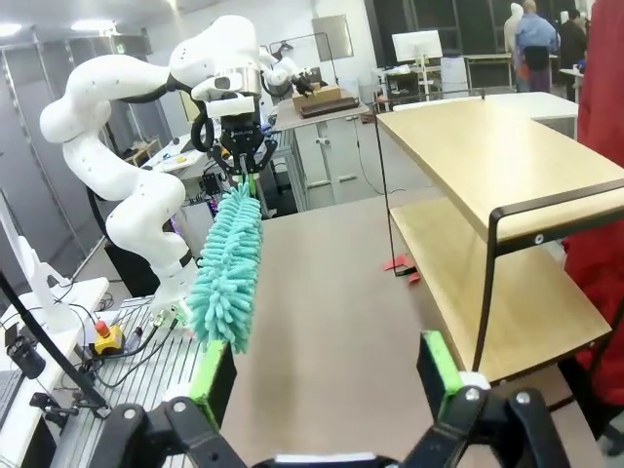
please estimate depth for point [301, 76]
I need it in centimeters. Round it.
223 cm or so.
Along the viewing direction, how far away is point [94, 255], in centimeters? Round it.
Approximately 330 cm.
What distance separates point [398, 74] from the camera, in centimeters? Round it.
Point [398, 74] sits about 473 cm away.
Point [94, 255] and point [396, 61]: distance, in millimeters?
About 5719 mm, straight-line.
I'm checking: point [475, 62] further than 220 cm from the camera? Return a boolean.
True
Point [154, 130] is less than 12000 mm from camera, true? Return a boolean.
True
